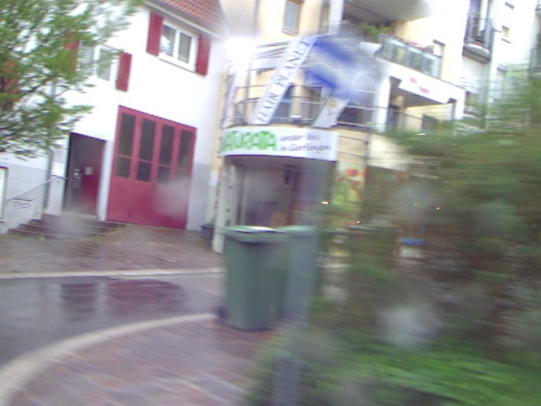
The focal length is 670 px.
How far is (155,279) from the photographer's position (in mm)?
11671

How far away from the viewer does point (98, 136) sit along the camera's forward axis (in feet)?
65.6

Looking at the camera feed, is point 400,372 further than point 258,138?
No

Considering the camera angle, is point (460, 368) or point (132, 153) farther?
point (132, 153)

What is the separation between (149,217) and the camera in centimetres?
2181

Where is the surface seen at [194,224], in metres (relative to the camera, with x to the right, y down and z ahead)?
(-2.71, 0.74, 23.67)

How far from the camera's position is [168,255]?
14842 mm

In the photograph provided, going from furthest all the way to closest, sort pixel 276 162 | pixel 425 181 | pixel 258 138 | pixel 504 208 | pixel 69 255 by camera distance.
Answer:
pixel 276 162, pixel 258 138, pixel 69 255, pixel 425 181, pixel 504 208

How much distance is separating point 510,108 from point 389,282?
1549 mm

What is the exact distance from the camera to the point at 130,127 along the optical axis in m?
20.9

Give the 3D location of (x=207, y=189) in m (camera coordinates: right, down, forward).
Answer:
(-2.30, -0.46, 24.12)

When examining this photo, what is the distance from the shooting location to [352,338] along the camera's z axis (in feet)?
15.4

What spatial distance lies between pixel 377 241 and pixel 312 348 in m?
0.83

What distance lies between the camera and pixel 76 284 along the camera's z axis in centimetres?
1017

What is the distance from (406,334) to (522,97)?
1.85 meters

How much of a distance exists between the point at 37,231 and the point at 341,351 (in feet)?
48.2

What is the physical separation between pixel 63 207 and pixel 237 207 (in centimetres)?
551

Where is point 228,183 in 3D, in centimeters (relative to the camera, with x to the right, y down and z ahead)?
(-123, -51, 1926)

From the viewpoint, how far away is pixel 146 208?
853 inches

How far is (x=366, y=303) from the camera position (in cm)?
498

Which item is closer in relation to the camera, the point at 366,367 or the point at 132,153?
the point at 366,367

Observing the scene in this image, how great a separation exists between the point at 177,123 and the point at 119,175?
9.73ft

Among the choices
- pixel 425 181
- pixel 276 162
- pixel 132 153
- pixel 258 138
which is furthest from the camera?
pixel 132 153
